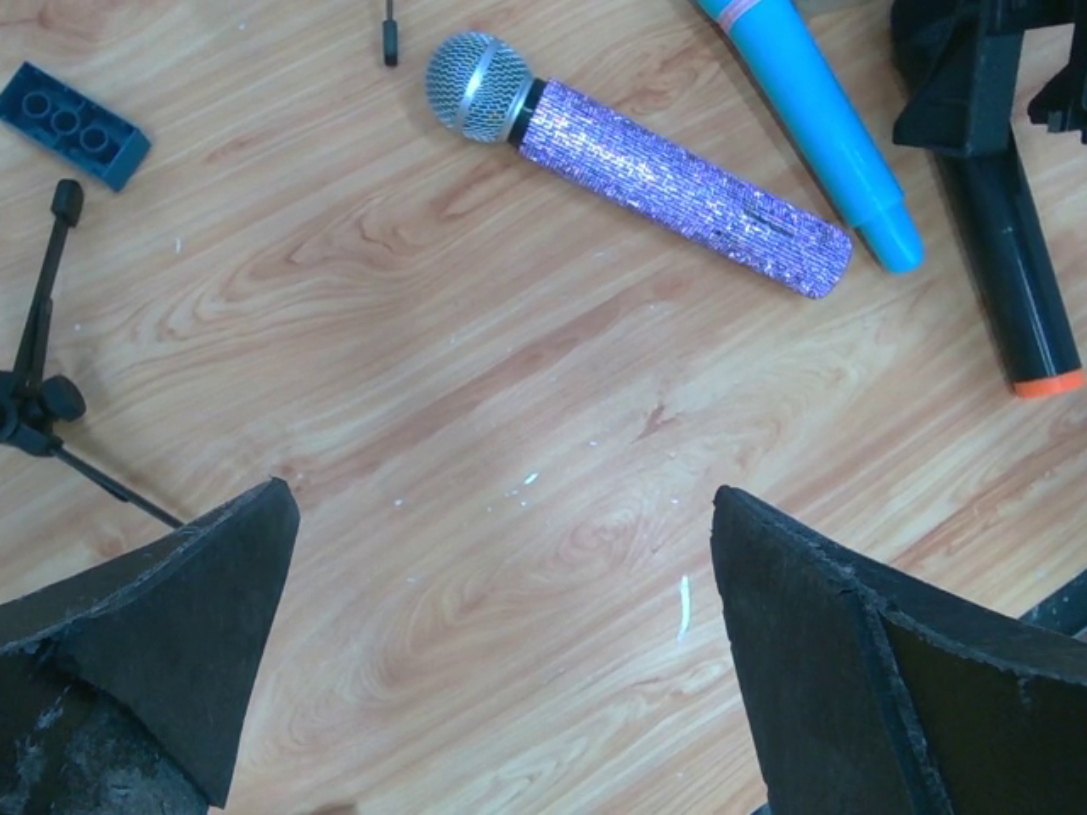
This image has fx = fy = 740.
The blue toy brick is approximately 3 centimeters in width.
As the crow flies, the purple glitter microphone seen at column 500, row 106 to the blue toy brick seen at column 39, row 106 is 23 centimeters.
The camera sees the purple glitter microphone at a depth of 36 centimeters.
